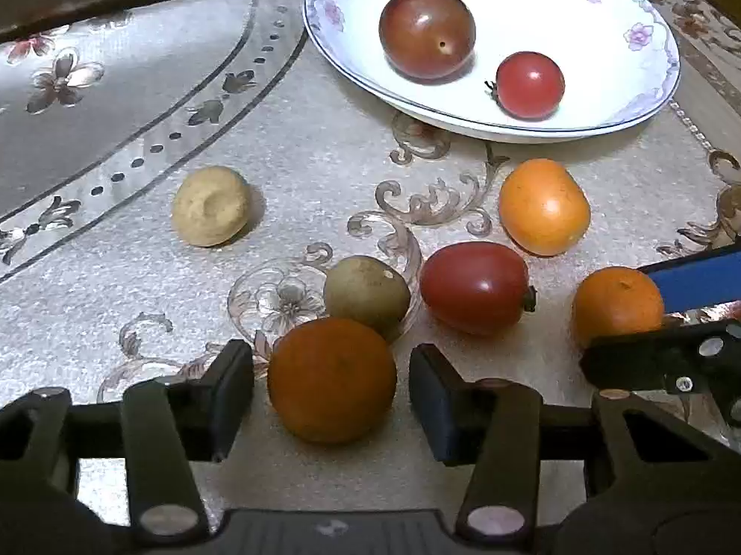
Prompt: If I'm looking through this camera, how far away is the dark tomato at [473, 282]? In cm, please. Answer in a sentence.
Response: From where the picture was taken, the dark tomato at [473, 282] is about 15.8 cm away.

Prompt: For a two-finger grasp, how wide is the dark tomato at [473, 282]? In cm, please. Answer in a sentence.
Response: The true width of the dark tomato at [473, 282] is 3.3 cm.

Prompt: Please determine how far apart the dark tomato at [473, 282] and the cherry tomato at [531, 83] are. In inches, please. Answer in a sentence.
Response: From the dark tomato at [473, 282] to the cherry tomato at [531, 83] it is 3.8 in.

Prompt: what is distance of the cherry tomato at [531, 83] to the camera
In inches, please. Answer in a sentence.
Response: Relative to the camera, the cherry tomato at [531, 83] sits at a depth of 8.2 in.

